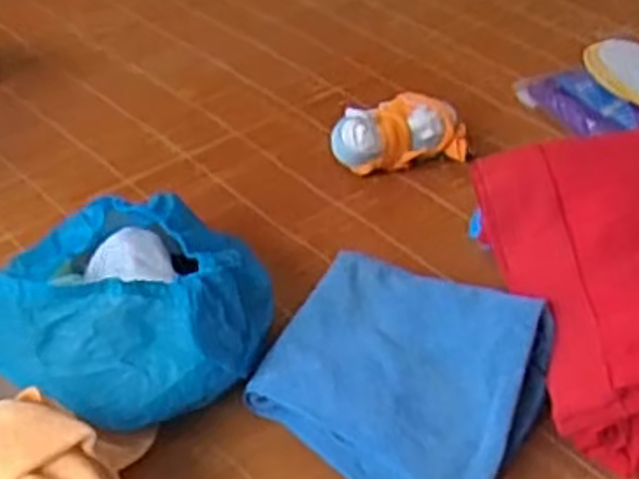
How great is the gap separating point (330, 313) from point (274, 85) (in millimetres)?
419

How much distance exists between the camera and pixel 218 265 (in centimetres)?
67.7

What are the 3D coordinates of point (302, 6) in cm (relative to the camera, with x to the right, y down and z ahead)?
(-2.0, -28.0, 120.5)

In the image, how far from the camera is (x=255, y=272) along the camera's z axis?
0.696m

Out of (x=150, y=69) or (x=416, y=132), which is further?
(x=150, y=69)

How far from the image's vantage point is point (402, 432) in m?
0.626

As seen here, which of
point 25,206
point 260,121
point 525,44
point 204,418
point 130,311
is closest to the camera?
point 130,311

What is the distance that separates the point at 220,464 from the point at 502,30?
0.710 metres

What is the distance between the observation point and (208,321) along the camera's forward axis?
2.079 ft

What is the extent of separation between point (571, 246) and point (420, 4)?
62.8 cm

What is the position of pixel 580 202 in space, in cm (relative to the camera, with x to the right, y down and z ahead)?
(18.2, -2.5, 68.2)

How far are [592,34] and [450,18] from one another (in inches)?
6.55

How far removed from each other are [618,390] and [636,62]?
0.457 metres

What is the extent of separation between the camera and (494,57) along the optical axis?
3.660 feet

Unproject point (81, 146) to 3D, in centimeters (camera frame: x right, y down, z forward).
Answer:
(-22.8, -8.8, 95.5)

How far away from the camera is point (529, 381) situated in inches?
26.02

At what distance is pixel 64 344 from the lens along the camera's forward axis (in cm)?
60.1

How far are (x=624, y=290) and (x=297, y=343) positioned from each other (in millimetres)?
221

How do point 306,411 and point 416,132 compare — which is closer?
point 306,411

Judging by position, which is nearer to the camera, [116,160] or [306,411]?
[306,411]

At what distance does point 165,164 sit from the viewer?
93.1 cm

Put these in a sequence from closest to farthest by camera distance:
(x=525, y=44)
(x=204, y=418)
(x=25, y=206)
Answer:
(x=204, y=418)
(x=25, y=206)
(x=525, y=44)

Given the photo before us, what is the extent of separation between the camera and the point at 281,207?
0.871 meters
